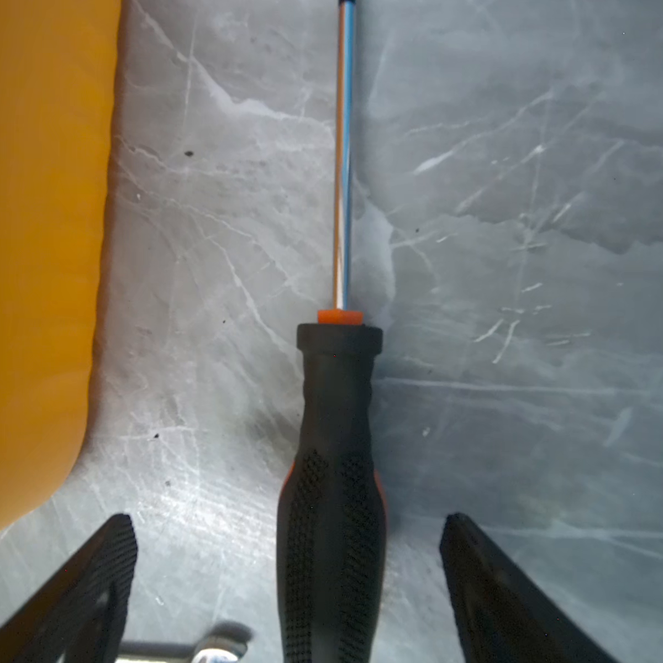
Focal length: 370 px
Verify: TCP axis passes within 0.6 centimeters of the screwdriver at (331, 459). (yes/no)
No.
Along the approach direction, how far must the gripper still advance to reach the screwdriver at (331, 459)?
1.1 centimeters.
